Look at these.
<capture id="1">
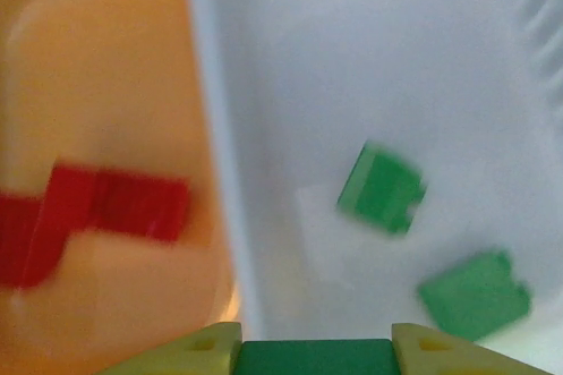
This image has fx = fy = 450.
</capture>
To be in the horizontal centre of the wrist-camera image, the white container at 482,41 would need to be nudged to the left.
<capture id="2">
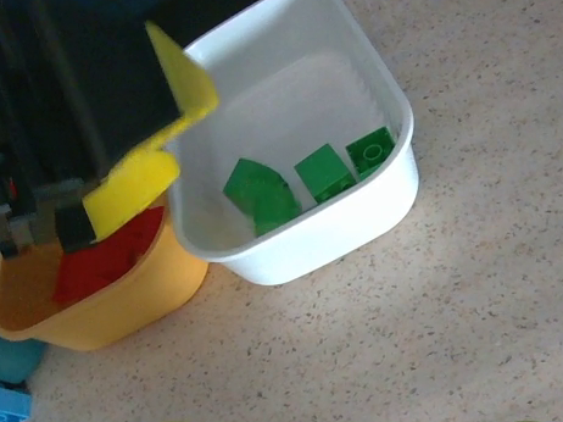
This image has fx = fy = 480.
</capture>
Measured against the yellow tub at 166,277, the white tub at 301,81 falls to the right in the image.
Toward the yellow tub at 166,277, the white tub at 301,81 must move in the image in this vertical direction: down.
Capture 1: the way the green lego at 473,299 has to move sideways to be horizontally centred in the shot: left.
